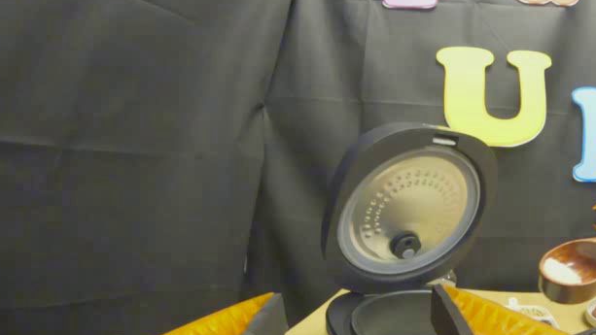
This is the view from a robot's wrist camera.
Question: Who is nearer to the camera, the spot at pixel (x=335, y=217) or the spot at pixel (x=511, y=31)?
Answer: spot at pixel (x=335, y=217)

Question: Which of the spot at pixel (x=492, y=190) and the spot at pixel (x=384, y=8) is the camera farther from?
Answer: spot at pixel (x=384, y=8)

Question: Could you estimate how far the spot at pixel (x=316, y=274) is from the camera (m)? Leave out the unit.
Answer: 0.904

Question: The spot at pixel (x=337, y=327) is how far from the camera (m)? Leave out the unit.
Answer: 0.308

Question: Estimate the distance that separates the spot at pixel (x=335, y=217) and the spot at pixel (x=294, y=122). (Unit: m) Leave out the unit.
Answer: 0.630

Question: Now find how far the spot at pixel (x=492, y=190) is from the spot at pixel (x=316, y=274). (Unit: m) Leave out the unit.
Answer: 0.665

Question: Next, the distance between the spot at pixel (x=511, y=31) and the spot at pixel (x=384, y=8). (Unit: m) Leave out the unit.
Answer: 0.440

